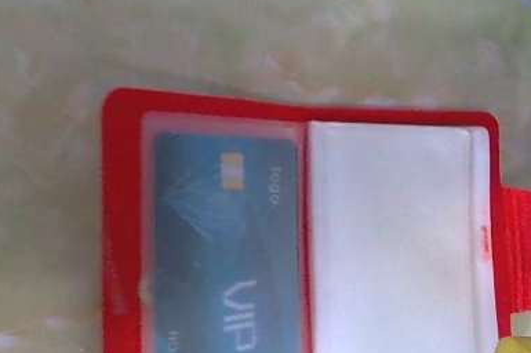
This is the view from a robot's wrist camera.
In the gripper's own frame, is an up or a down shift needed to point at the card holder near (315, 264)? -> down
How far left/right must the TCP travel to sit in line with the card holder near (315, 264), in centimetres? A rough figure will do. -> right: 3 centimetres
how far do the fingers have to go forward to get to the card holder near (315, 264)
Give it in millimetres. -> 72 millimetres
